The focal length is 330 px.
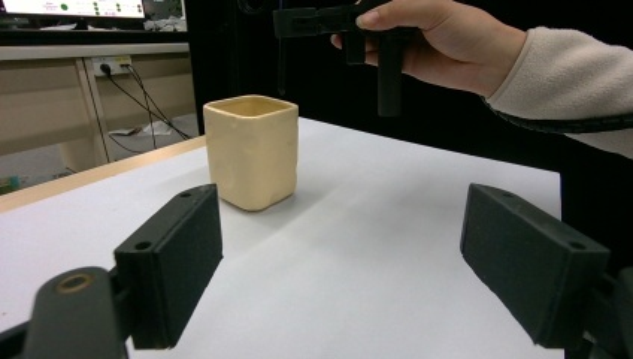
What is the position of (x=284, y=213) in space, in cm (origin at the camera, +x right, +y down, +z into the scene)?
(-3.6, 3.8, 36.7)

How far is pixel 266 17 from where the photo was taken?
121.6 cm

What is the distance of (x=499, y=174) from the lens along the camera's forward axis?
0.495 meters

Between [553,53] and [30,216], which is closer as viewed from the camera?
[553,53]

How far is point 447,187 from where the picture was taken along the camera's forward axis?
0.448 meters

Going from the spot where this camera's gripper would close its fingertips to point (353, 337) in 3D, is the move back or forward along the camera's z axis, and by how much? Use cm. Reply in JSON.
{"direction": "forward", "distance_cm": 11.4}

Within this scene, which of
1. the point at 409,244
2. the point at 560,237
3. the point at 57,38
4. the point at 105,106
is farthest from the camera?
the point at 105,106

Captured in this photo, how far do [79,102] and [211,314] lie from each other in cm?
158.5

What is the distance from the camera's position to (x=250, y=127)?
0.313 metres

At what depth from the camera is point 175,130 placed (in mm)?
1772

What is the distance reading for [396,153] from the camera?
0.557 metres

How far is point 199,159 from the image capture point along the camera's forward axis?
0.495m

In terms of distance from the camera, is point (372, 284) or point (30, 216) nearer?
point (372, 284)

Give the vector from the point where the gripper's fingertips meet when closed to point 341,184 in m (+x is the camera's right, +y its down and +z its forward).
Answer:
(0.024, -0.001, 0.324)

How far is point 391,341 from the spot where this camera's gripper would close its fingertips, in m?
0.160

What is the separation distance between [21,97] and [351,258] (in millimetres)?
1584

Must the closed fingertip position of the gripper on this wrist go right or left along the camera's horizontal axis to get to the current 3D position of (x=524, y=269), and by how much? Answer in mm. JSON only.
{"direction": "right", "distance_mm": 40}

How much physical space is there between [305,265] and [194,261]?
0.718ft

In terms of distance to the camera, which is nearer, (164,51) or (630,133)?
(630,133)

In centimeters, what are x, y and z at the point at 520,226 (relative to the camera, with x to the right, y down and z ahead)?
(4.9, 1.1, 7.7)

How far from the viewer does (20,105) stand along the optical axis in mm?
1274

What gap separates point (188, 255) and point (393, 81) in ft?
0.957

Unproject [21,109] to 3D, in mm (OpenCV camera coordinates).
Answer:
(-1175, -278, 1282)

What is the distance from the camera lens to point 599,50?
0.859ft

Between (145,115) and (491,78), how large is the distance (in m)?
1.710

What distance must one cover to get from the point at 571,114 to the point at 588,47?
0.054 metres

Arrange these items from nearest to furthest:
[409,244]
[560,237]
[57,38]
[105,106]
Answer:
[560,237], [409,244], [57,38], [105,106]
